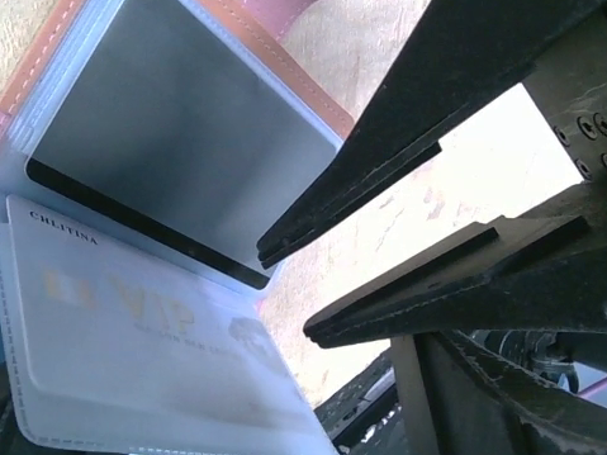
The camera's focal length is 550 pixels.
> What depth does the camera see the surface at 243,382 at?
~0.137 metres.
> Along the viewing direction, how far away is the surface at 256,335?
~0.163 metres.
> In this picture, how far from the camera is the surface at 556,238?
~0.095 metres.
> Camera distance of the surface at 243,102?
~0.157 metres.
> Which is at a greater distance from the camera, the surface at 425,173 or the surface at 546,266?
The surface at 425,173.
